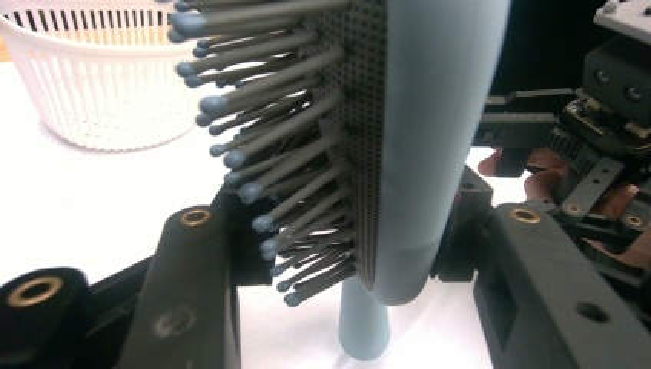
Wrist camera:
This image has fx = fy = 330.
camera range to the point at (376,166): 0.068 m.
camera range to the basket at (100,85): 0.232 m.
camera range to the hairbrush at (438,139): 0.059 m.
